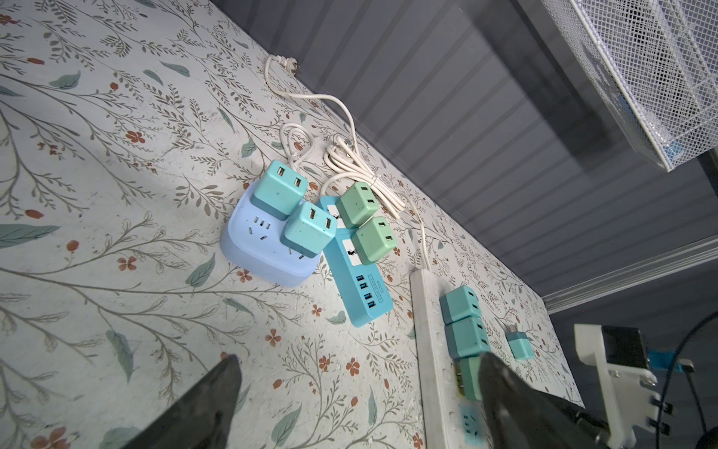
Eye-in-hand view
(1) Which direction, right or left, is a sideways-moving arm going if it passes over the white power strip at pixel <454, 418> before the pale blue socket block at pixel <310, 229>?
Solution: left
(2) Which edge of the image, right or left, should be trimmed inward to remove the white power strip at pixel <454, 418> while keeping the pale blue socket block at pixel <310, 229>?
Solution: right
(3) With pixel rows counted downward from the top edge, which has the larger row number, the white power strip at pixel <454, 418> or the pale blue socket block at pixel <310, 229>?
Solution: the white power strip
